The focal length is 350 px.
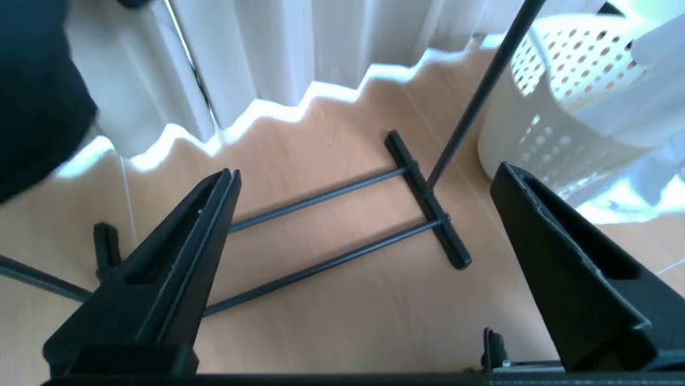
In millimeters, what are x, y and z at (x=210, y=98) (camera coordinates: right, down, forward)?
(-300, -215, 818)

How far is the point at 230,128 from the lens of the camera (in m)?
0.979

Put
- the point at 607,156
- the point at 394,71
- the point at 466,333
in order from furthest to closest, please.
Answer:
the point at 394,71
the point at 466,333
the point at 607,156

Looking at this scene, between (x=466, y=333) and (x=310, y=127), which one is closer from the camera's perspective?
(x=466, y=333)

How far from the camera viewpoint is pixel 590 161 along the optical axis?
2.163 feet

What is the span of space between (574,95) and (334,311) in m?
0.864

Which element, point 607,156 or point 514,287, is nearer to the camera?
point 607,156

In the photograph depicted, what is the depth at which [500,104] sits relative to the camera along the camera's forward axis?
2.627ft

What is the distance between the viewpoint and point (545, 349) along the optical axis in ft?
2.450

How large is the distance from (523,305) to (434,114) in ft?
1.876

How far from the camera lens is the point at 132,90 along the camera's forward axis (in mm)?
762

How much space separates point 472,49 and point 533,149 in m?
0.583

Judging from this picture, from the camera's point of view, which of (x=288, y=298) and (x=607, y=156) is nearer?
(x=607, y=156)

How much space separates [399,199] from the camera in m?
0.903

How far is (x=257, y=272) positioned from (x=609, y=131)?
0.748 metres

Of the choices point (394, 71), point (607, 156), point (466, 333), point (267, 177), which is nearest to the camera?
point (607, 156)

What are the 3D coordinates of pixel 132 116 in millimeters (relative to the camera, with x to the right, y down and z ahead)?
(-473, -169, 799)

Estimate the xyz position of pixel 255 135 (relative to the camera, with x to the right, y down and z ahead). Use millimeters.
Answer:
(-232, -153, 978)

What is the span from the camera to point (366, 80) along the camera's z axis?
3.612 ft

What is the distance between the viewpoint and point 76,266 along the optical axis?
0.777 meters

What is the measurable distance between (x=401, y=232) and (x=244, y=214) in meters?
0.385

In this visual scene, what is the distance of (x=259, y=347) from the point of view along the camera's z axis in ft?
2.369

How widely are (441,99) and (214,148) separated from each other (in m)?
0.688
